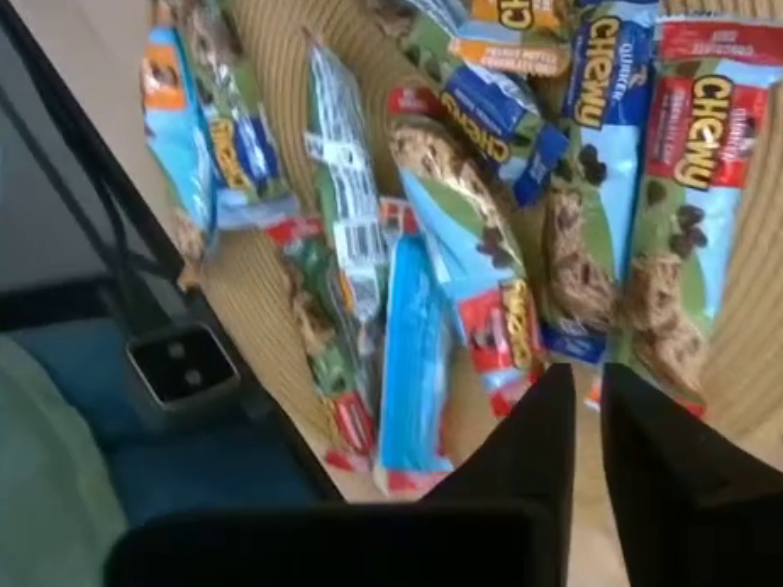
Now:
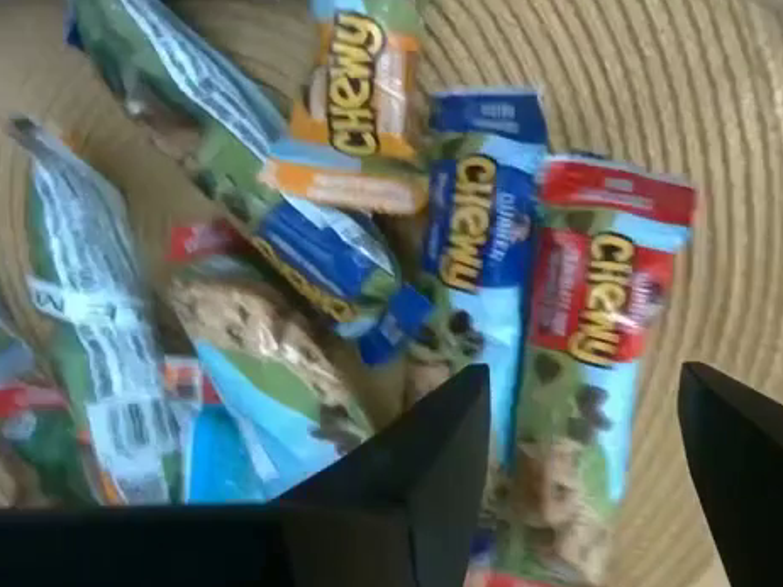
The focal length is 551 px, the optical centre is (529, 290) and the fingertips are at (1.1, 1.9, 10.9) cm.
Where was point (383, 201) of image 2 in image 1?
[536, 65]
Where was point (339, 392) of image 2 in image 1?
[497, 218]
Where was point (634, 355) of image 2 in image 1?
[729, 180]
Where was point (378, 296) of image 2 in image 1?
[528, 135]
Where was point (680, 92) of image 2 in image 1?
out of view
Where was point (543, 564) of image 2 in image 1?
[645, 363]
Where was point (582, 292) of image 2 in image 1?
[686, 126]
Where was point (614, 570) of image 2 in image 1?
[709, 385]
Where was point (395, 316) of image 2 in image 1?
[540, 154]
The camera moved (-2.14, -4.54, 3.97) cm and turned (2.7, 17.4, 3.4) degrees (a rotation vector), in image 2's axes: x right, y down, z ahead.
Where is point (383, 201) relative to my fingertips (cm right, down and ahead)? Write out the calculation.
Same point in image 1: (536, 65)
Lens distortion: small
Without the rotation = (536, 65) rotated by (-2.7, -17.4, -3.4) degrees = (352, 90)
Disparity in y = 90 - 201 = -111 px
Pixels from centre = 90 - 290 = -200 px
Depth = (focal length · move down - pixels from centre · move ahead) / disparity = (551 · (-4.54) - (-200) · 3.97) / (-111) = (-2501.54 - (-794)) / (-111) = -1707.54 / (-111) = 15.4 cm
Right of the camera = (x - centre x) · depth / focal length = (383 - 529) · 15.4 / 551 = -4.1 cm
Down from the camera = (y - centre y) · depth / focal length = (201 - 290) · 15.4 / 551 = -2.5 cm
From the fingertips = (right, down, depth) - fingertips = (-4.1, -2.5, 15.4) - (1.1, 1.9, 10.9) = (-5.2, -4.4, 4.5) cm
Is that point where the fingertips would close? no
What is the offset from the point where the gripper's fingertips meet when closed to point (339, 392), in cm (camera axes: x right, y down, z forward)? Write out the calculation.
Same point in image 1: (497, 218)
Lens distortion: small
Without the rotation = (497, 218) rotated by (-2.7, -17.4, -3.4) degrees = (317, 248)
Disparity in y = 248 - 392 = -144 px
Pixels from centre = 248 - 290 = -42 px
Depth = (focal length · move down - pixels from centre · move ahead) / disparity = (551 · (-4.54) - (-42) · 3.97) / (-144) = (-2501.54 - (-166.74)) / (-144) = -2334.8 / (-144) = 16.2 cm
Right of the camera = (x - centre x) · depth / focal length = (339 - 529) · 16.2 / 551 = -5.6 cm
Down from the camera = (y - centre y) · depth / focal length = (392 - 290) · 16.2 / 551 = 3.0 cm
From the fingertips = (right, down, depth) - fingertips = (-5.6, 3.0, 16.2) - (1.1, 1.9, 10.9) = (-6.7, 1.1, 5.3) cm
Is that point where the fingertips would close? no
